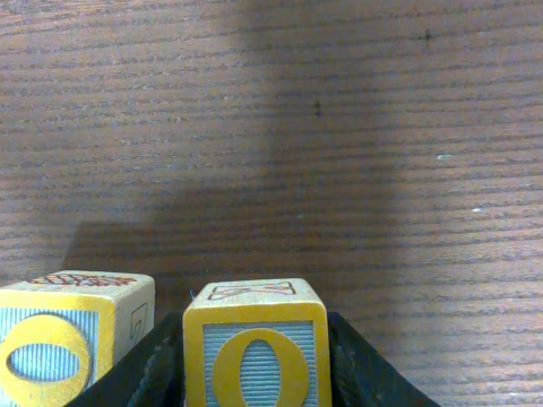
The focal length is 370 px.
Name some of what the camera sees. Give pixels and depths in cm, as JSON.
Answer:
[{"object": "table", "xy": [428, 170], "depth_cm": 10.8}]

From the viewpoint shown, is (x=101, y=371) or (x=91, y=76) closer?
(x=101, y=371)

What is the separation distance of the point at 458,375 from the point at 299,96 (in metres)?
0.091

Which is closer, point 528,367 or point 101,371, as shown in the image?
point 101,371

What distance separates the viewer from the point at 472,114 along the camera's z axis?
0.109 metres

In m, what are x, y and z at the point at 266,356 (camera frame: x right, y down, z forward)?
(-0.001, 0.031, 0.075)

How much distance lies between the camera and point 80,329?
0.073 metres

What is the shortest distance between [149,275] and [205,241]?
19mm

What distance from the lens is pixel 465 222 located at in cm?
10.8

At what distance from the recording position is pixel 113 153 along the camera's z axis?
10.5 centimetres

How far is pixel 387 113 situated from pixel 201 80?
55 mm

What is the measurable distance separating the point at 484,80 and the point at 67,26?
125 millimetres

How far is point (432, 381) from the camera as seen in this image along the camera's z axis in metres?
0.105

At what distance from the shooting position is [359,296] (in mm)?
105

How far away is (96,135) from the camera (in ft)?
0.345

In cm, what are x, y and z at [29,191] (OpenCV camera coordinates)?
(-7.1, -0.4, 10.3)

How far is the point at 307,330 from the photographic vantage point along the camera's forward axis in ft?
0.247
